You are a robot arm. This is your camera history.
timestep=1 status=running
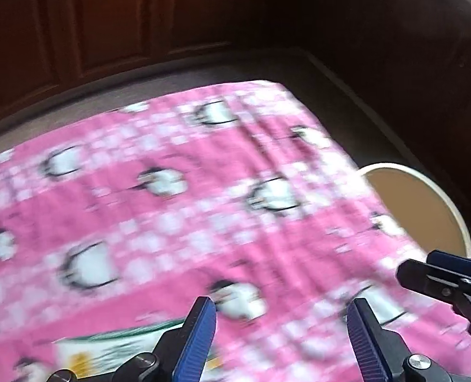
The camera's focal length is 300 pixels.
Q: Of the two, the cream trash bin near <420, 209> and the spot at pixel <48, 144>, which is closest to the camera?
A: spot at pixel <48, 144>
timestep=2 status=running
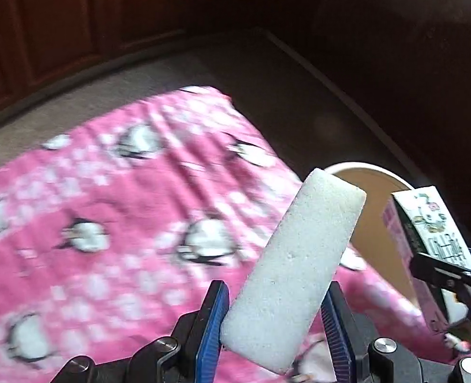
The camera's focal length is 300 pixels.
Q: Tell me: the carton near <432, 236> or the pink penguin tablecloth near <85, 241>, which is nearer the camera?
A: carton
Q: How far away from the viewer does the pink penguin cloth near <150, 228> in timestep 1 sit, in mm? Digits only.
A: 266
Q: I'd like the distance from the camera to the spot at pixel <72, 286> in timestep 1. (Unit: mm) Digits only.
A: 225
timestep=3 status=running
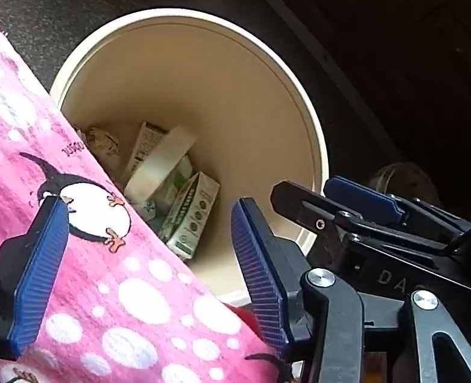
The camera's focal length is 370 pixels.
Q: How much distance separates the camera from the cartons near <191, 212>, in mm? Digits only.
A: 476
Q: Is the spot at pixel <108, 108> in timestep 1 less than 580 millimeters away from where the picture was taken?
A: no
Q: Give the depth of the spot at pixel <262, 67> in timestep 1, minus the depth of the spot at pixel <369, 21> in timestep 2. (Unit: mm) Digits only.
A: 512
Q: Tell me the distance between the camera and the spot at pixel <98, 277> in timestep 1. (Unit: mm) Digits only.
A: 234
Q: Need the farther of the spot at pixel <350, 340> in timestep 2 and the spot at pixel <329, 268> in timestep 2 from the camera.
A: spot at pixel <329, 268> in timestep 2
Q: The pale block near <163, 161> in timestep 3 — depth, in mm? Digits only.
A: 479
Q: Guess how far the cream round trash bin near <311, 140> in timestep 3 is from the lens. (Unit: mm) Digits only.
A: 378
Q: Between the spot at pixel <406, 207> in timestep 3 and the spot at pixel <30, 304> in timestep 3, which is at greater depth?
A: spot at pixel <406, 207> in timestep 3
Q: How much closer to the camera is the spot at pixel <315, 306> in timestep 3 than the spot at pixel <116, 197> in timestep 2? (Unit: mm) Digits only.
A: 189
